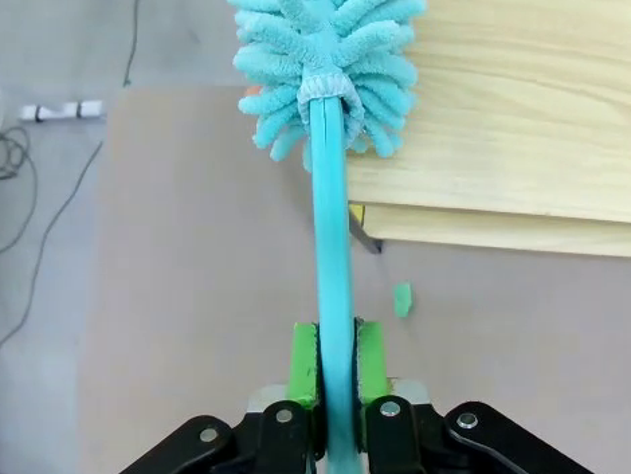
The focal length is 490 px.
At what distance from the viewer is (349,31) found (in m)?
0.137

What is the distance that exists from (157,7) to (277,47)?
74.65 inches

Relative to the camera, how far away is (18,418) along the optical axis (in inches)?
63.17

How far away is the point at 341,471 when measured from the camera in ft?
0.415

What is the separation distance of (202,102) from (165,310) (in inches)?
11.11

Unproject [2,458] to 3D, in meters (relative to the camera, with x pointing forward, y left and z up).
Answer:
(1.603, 1.307, -0.954)

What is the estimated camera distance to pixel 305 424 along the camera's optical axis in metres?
0.104

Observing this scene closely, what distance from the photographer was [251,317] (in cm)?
59.2

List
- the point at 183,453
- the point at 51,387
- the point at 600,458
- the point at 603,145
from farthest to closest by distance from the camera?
the point at 51,387 > the point at 600,458 > the point at 603,145 > the point at 183,453

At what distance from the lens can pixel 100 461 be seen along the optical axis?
615 millimetres

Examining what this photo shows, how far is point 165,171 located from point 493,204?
0.503 metres

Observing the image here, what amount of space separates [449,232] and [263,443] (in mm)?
330

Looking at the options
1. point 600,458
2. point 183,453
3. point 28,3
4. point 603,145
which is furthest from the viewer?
point 28,3

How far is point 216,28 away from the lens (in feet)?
5.453

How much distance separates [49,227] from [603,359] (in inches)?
70.65

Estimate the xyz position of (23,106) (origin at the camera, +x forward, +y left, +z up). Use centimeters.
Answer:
(174.2, 122.8, 53.5)

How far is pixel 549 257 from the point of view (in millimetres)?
534

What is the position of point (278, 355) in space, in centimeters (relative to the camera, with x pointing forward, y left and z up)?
(58.1, 4.4, -14.4)

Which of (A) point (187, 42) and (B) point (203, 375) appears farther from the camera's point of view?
(A) point (187, 42)

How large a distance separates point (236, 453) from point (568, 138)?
21.0 cm

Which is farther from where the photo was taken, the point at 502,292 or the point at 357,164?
the point at 502,292

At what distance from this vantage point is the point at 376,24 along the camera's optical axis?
0.133 meters
